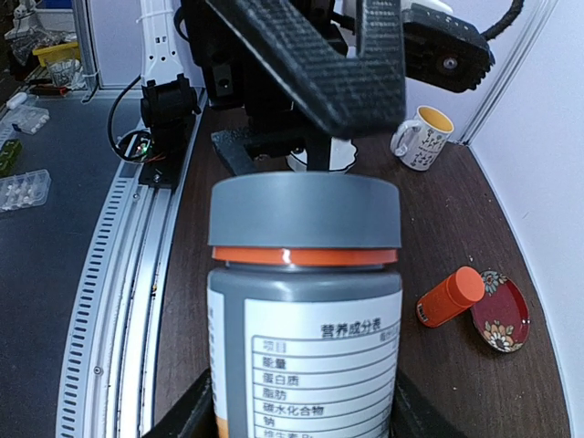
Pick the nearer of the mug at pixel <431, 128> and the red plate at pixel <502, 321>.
the red plate

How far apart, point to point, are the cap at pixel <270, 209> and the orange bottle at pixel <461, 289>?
about 37.1 cm

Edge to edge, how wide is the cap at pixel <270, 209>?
about 1.5 cm

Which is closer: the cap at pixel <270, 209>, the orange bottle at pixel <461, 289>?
the cap

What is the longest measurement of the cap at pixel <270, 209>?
about 4.4 cm

